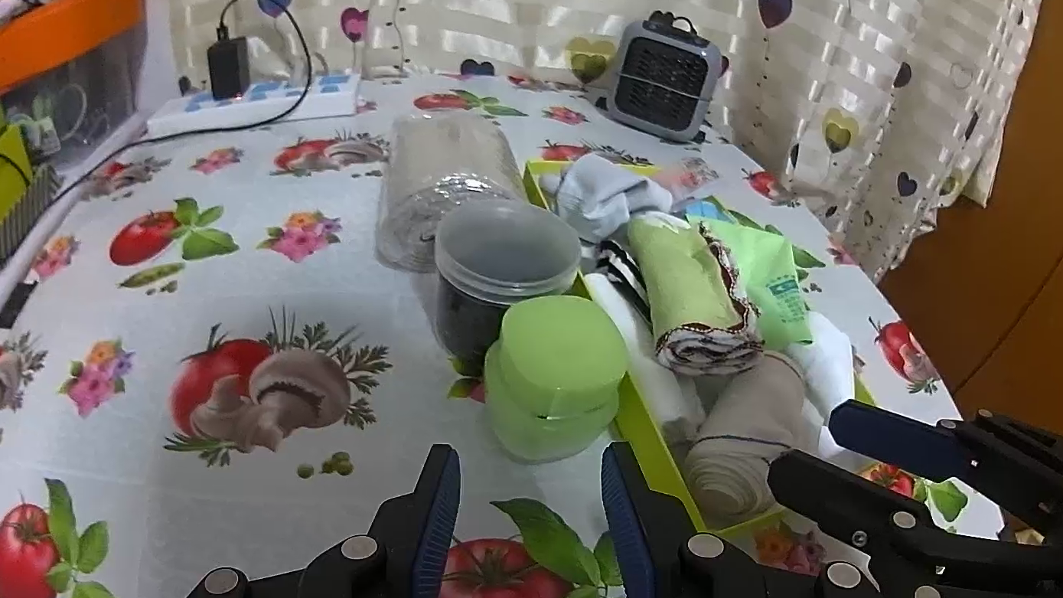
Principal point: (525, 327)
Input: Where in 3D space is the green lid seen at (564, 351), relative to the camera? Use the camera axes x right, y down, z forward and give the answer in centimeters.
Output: (1.4, 0.6, 17.7)
